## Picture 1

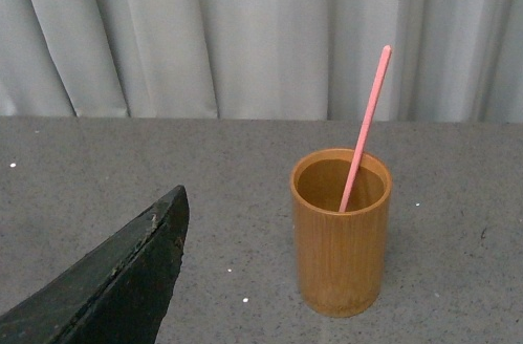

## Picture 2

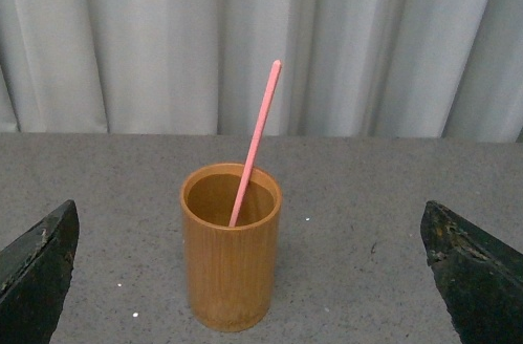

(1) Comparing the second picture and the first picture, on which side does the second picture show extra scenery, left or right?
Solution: Right
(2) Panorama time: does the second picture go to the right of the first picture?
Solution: Yes
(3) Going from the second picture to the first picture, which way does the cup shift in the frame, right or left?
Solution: Right
